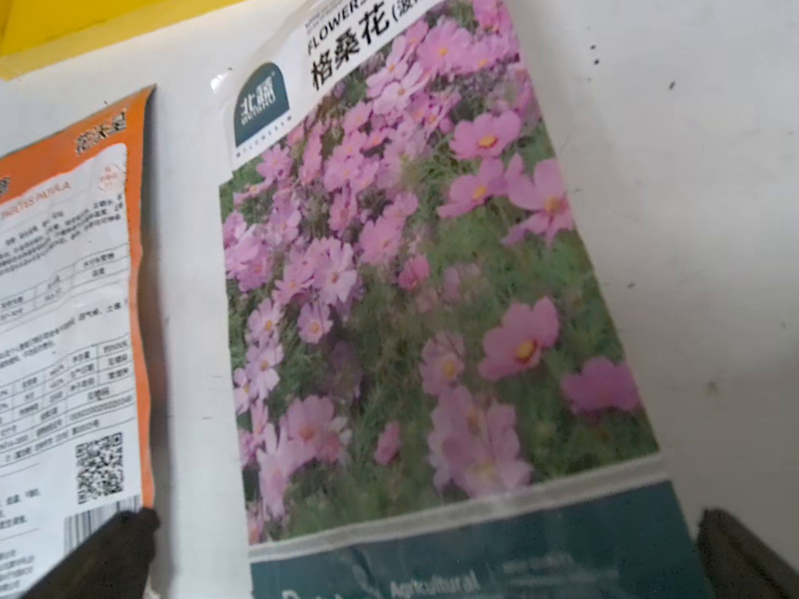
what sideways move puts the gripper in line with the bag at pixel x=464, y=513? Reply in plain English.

0.9 centimetres to the right, more or less.

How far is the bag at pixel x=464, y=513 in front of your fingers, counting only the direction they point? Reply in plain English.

Estimated 0.8 centimetres.

